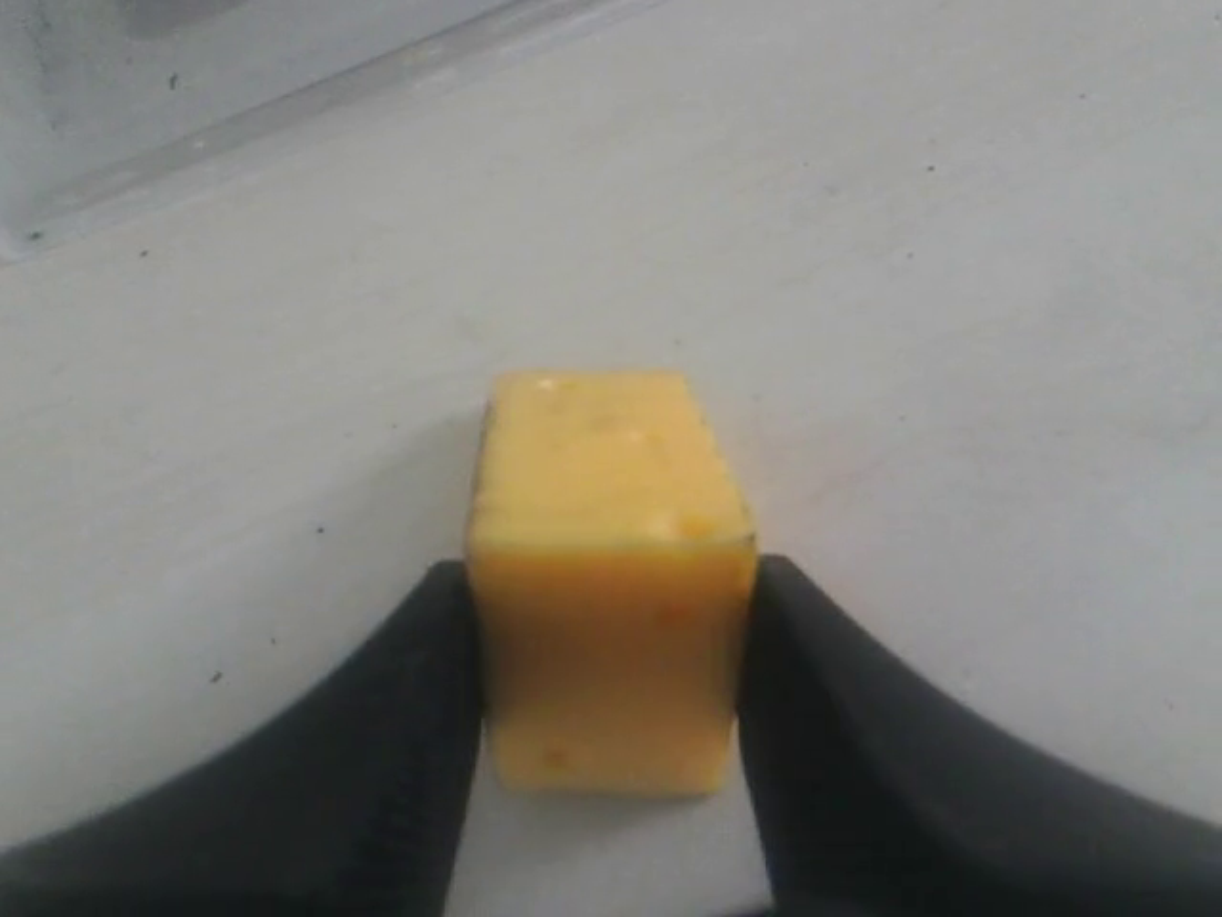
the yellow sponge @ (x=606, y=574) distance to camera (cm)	10.7
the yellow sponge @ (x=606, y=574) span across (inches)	1.3
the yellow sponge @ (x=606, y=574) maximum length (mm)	63
